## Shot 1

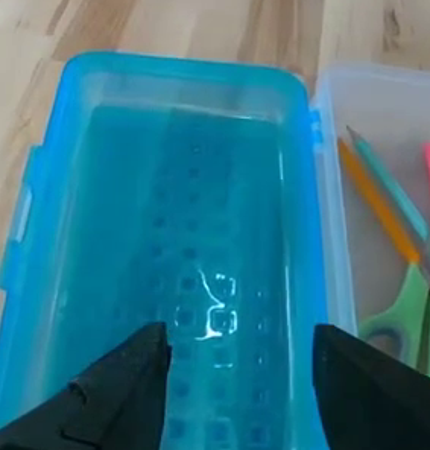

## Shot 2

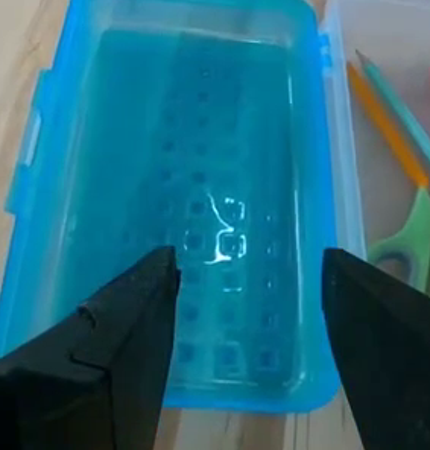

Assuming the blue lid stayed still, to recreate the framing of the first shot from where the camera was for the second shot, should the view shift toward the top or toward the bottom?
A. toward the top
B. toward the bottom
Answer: A.
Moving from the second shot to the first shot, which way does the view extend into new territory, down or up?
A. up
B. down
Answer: A.
